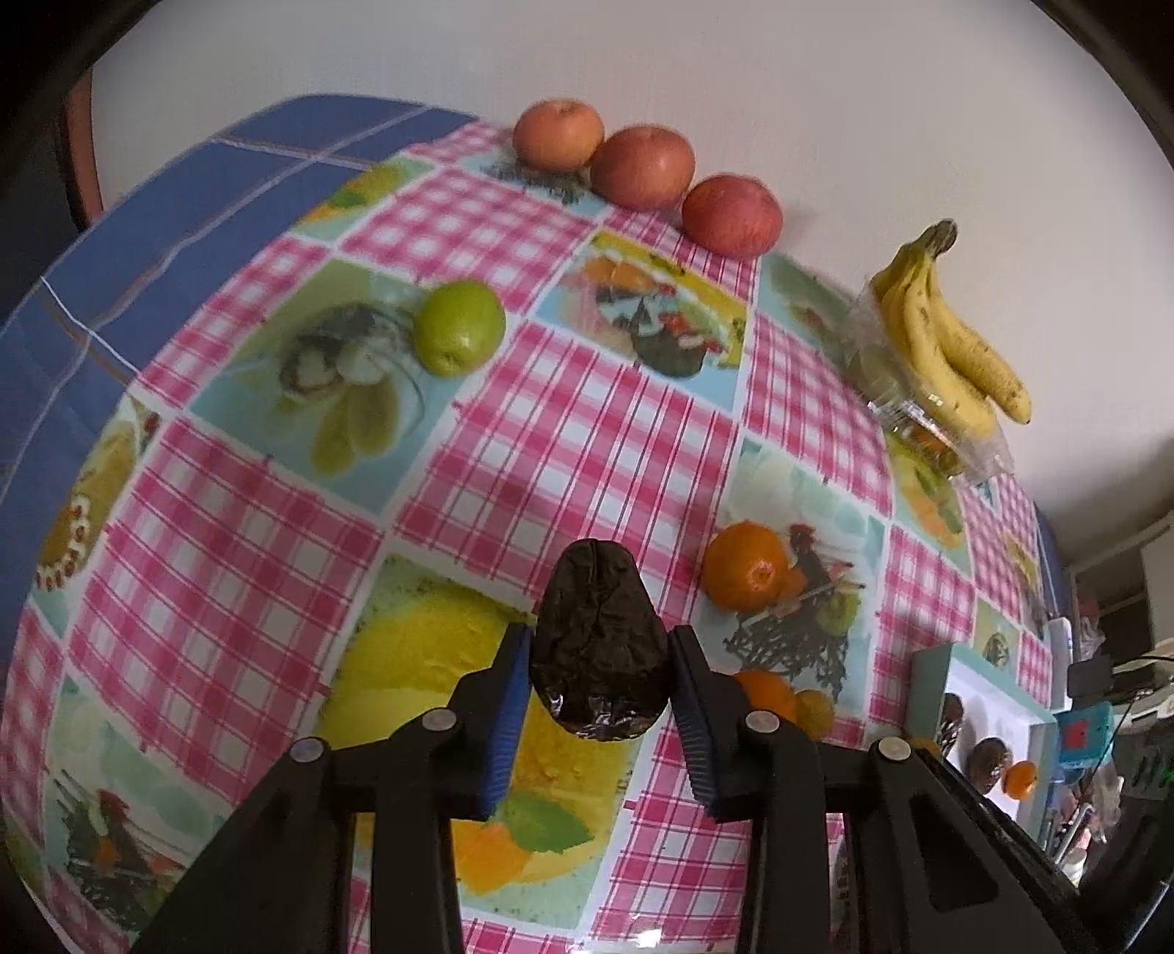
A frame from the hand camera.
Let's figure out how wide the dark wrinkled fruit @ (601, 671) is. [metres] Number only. 0.034
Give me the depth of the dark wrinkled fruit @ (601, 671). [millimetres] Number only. 103
